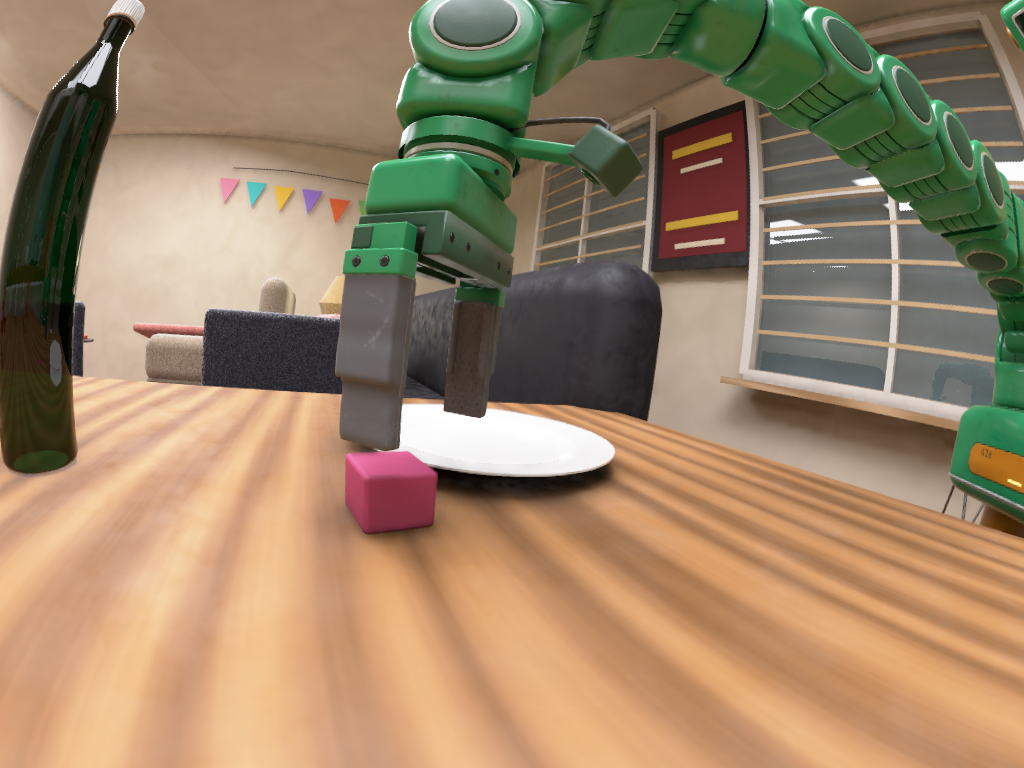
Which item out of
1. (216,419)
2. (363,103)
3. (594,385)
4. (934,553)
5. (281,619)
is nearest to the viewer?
(281,619)

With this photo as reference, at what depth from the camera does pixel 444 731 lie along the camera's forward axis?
0.281ft

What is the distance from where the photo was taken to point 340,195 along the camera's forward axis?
363.8cm

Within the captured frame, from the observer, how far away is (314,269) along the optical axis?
3.657 meters

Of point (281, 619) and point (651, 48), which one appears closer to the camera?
point (281, 619)

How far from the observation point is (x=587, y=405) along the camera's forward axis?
0.769m

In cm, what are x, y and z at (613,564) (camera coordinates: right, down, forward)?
(5.3, 9.5, 19.8)

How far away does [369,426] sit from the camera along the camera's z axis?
0.546ft

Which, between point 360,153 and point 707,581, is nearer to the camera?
point 707,581

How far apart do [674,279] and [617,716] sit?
95.39 inches

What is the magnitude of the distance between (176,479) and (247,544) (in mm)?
100

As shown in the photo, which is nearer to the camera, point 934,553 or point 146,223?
point 934,553

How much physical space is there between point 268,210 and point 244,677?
438.2cm

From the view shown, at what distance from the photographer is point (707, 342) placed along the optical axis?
2.006 metres

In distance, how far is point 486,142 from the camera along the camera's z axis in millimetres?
183

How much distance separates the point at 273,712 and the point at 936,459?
1.851m

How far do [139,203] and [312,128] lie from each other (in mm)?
1988

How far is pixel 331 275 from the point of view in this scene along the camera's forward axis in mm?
3746

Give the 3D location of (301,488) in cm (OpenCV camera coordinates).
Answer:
(-13.6, 6.8, 23.7)

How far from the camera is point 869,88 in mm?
165

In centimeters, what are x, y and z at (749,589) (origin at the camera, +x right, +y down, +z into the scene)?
(12.3, 10.6, 17.0)

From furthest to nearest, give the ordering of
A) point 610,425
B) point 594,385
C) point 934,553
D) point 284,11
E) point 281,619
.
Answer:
point 284,11, point 594,385, point 610,425, point 934,553, point 281,619
